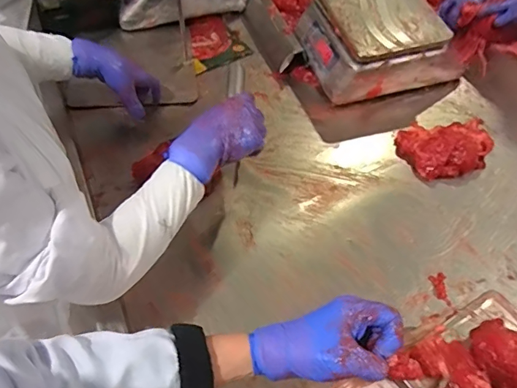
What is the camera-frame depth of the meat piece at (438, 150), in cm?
81.4
